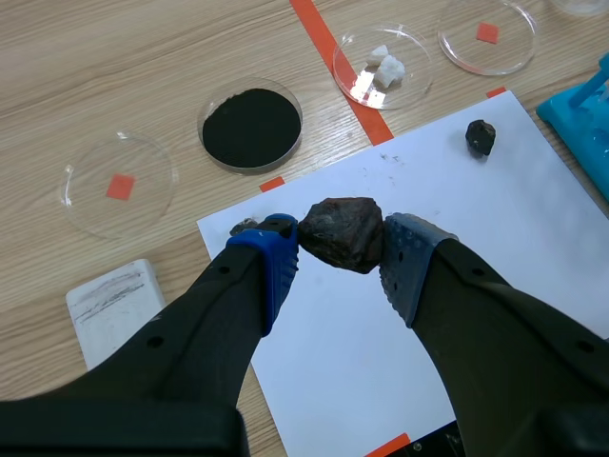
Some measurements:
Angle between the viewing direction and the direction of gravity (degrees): 19
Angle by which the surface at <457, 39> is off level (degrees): 1
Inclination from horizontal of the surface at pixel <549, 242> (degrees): 0
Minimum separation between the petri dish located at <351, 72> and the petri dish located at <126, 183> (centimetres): 16.1
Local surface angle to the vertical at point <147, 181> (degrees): 90
